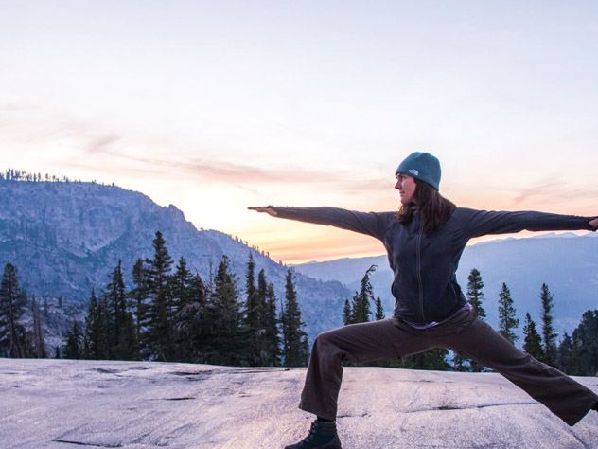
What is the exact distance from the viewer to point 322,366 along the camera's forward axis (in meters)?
4.31

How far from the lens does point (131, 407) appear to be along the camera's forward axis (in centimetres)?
635

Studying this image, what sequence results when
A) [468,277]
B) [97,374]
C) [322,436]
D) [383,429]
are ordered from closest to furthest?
[322,436]
[383,429]
[97,374]
[468,277]

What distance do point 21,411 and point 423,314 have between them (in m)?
4.56

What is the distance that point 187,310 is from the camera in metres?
38.1

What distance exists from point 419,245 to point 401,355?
2.97 ft

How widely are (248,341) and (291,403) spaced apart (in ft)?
125

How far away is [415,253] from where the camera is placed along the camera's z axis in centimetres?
421

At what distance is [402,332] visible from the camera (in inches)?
170

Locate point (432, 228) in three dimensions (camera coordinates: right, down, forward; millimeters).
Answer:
(984, 35, 4227)

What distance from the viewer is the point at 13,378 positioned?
8.46m

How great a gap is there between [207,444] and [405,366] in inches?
1950

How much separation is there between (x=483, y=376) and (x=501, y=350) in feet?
18.5

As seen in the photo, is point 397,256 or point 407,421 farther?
point 407,421

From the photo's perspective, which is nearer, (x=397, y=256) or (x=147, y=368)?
(x=397, y=256)

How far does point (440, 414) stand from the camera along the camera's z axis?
5.41 meters

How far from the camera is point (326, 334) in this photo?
14.6 ft

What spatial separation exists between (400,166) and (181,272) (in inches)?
1623

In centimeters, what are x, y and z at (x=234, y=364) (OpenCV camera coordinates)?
(-445, 964, 3946)

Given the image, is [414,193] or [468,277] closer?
[414,193]

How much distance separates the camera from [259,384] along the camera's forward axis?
8073mm

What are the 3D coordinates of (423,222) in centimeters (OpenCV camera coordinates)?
(92, -1, 424)

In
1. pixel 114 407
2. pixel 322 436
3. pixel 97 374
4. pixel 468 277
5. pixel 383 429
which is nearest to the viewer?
pixel 322 436
